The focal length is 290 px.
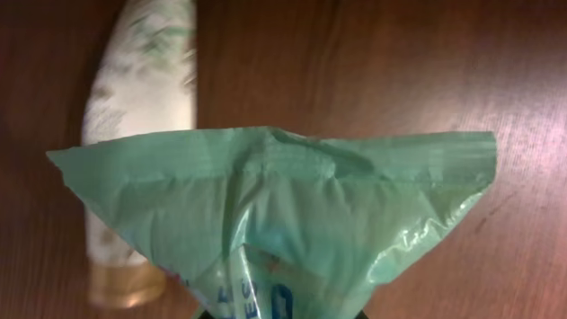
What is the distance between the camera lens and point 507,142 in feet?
0.79

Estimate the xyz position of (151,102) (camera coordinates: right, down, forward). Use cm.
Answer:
(-8.1, -3.5, 17.7)

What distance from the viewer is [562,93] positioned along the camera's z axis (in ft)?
0.79

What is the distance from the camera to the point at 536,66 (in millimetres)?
237

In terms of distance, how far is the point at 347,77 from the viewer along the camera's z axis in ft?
0.74

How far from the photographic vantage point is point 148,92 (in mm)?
175

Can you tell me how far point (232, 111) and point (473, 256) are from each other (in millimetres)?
232

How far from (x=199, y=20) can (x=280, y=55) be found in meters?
0.07

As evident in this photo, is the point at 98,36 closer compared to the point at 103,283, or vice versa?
the point at 103,283

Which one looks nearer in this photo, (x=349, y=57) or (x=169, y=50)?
(x=169, y=50)

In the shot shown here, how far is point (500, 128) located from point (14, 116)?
377mm

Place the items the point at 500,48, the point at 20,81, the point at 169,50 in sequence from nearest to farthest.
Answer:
the point at 169,50 → the point at 20,81 → the point at 500,48

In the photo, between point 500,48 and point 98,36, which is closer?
point 98,36

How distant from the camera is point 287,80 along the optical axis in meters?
0.22

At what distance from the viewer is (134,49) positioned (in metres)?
0.17

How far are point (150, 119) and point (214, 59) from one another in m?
0.07

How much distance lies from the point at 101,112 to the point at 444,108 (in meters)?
0.25

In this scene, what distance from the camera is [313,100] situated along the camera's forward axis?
0.23m

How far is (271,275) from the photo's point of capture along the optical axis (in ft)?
0.24

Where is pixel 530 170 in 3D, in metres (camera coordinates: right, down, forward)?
(0.207, 0.009, 0.242)

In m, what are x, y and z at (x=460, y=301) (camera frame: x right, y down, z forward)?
(0.150, 0.120, 0.245)

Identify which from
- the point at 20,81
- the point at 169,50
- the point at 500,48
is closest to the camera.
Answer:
the point at 169,50

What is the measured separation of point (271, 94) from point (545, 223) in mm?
254
